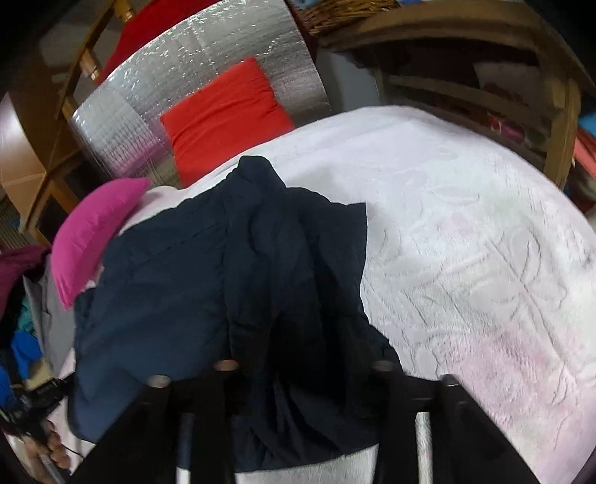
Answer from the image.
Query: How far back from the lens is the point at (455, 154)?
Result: Approximately 24.2 cm
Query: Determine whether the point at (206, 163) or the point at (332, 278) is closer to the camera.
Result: The point at (332, 278)
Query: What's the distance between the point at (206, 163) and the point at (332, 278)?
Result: Approximately 61.6 cm
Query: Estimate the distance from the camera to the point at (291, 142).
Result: Approximately 45.9 cm
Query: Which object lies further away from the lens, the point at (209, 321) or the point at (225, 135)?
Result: The point at (225, 135)
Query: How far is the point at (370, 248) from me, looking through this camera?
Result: Approximately 20.2 cm
